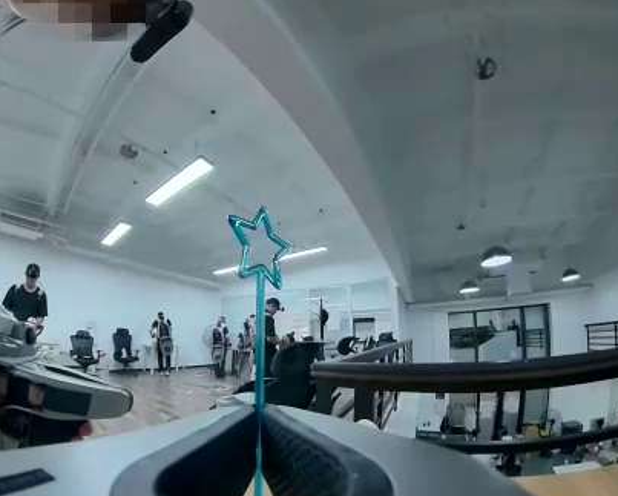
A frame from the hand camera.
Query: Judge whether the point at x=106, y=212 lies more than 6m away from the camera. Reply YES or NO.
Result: NO
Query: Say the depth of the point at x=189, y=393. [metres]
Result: 3.1m.
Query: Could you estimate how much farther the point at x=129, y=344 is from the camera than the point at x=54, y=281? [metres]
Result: 1.0m.
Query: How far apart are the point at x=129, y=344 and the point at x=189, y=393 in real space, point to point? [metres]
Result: Estimated: 2.3m.
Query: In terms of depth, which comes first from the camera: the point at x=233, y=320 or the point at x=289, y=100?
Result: Going with the point at x=289, y=100.
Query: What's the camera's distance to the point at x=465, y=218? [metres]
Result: Around 4.7m.
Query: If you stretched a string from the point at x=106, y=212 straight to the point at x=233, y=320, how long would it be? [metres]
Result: Around 3.9m, point to point.
